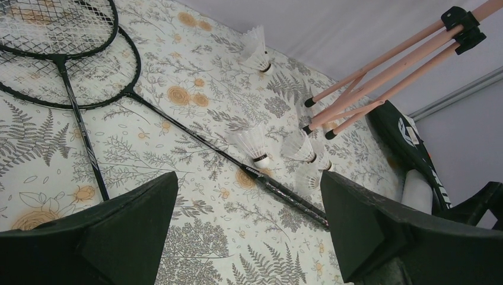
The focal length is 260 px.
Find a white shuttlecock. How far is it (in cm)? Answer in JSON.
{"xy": [308, 174], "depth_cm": 52.3}
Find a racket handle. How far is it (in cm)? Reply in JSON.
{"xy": [271, 184], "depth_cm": 43.8}
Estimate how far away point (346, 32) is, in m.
0.641
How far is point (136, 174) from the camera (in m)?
0.347
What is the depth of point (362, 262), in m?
0.095
